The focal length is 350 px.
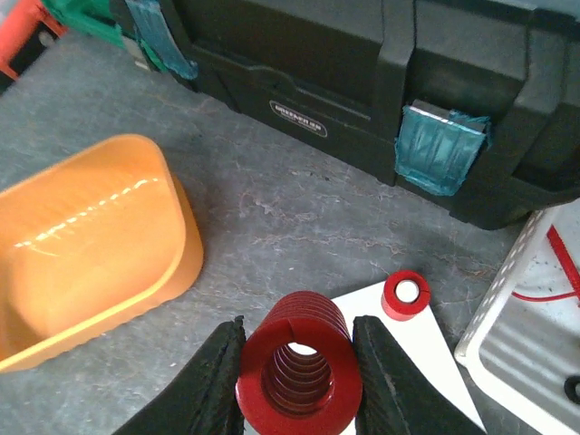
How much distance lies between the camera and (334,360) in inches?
3.24

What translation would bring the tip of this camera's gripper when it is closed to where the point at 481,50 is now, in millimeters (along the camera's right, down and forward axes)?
(86, -107, 60)

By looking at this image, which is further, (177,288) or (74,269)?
(74,269)

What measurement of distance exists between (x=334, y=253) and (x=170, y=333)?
16.5 centimetres

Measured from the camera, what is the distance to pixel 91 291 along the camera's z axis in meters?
0.345

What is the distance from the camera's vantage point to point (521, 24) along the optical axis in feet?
0.481

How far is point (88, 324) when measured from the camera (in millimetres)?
264

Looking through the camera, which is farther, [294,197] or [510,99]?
[294,197]

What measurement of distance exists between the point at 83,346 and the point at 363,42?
347mm

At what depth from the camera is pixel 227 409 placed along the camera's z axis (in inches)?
3.00

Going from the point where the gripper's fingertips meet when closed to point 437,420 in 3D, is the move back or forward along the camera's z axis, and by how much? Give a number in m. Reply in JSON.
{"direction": "back", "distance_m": 0.047}

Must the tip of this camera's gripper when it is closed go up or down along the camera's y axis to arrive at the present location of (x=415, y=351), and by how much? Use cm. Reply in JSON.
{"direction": "down", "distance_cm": 6.9}

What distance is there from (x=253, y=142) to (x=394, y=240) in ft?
0.579

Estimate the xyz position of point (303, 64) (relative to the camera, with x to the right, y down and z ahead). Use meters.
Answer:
(0.010, -0.099, 0.230)

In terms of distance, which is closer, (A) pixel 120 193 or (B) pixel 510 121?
(B) pixel 510 121

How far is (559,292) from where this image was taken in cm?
26.8

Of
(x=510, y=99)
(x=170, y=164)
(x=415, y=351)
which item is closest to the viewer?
(x=510, y=99)

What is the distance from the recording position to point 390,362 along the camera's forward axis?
0.214 ft

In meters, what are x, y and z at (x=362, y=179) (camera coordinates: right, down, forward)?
(0.071, -0.034, 0.335)

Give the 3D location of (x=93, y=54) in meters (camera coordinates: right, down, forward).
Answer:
(-0.266, -0.221, 0.478)

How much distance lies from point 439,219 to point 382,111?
0.451 ft

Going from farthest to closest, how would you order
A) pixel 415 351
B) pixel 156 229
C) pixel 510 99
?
pixel 156 229, pixel 415 351, pixel 510 99

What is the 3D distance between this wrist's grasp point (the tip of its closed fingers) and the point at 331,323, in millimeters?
15

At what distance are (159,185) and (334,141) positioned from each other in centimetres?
19.1

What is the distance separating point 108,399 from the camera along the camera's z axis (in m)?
0.306

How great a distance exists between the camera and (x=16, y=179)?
1.385 ft

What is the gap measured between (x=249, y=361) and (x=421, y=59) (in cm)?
16.3
